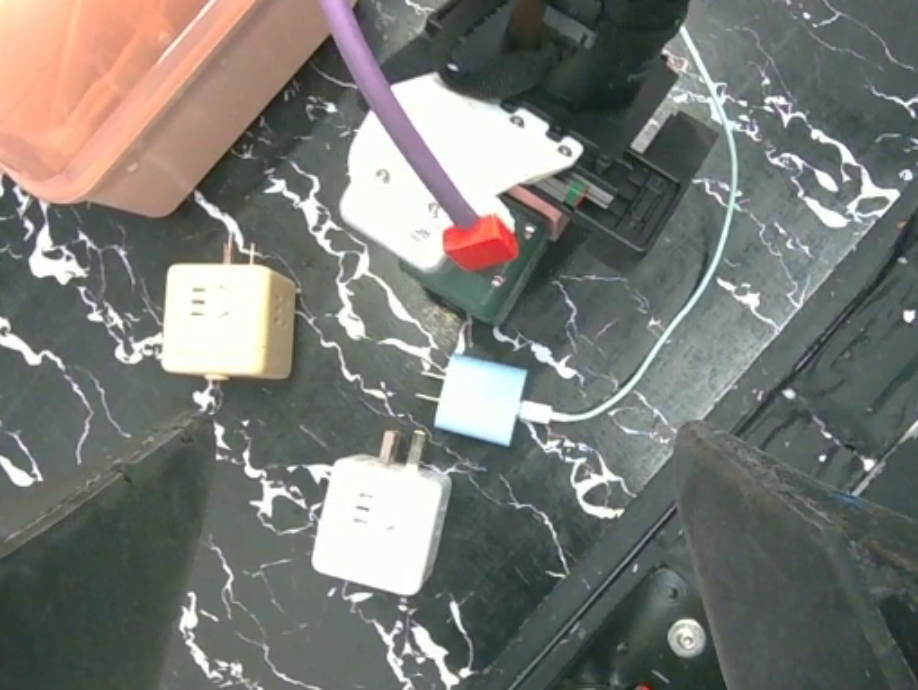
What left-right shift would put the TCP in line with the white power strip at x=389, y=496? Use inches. left by 1.1in
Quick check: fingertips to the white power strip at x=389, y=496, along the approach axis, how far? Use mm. about 106mm
